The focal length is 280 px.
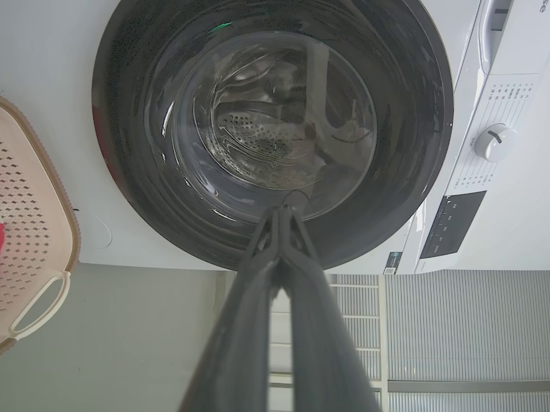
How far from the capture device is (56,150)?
475 millimetres

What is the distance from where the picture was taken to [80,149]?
0.47m

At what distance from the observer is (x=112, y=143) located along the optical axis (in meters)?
0.41

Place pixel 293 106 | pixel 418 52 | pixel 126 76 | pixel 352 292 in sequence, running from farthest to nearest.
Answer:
pixel 352 292 > pixel 293 106 > pixel 126 76 > pixel 418 52

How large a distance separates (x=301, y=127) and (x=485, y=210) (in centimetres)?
38.5

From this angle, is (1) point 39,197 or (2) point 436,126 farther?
(1) point 39,197

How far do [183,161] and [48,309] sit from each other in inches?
11.35

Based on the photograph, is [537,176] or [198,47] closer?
[198,47]

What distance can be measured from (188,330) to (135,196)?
1.10 meters

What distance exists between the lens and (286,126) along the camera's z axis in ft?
1.49

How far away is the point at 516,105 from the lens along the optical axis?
38.2 centimetres

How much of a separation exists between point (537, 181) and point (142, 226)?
2.422 ft

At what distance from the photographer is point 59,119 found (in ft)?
1.44

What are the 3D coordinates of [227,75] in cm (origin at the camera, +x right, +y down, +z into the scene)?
(-6.9, -19.1, 40.6)

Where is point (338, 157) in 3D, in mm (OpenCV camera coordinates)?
(103, -79, 454)

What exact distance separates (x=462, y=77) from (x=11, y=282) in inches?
28.44

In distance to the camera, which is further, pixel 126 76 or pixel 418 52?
pixel 126 76

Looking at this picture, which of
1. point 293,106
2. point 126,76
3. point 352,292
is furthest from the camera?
point 352,292

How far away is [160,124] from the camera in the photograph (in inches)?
16.30

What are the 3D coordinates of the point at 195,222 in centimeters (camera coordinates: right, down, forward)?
(-13.7, 2.9, 49.1)

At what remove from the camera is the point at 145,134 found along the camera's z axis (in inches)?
16.32

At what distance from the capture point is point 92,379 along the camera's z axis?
739mm

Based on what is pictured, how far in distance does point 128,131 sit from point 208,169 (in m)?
0.14
